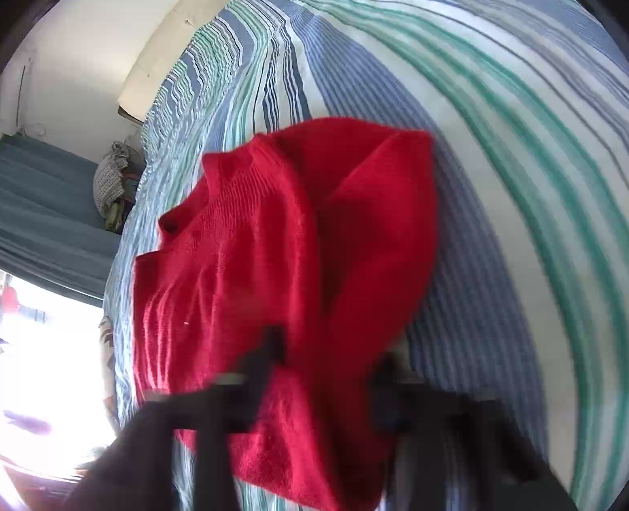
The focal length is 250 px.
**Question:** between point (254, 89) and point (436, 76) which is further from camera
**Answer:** point (254, 89)

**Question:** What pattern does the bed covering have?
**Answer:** It has stripes in blue, green and white.

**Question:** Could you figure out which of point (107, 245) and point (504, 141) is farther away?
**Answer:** point (107, 245)

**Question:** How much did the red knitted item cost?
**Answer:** Can't tell from the photo

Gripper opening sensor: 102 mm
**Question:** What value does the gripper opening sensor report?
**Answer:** The gripper opening sensor reports 102 mm.

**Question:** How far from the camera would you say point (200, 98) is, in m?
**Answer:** 0.700

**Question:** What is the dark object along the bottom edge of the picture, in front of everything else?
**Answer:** The gripper's fingers

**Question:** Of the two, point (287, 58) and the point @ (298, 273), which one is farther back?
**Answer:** point (287, 58)

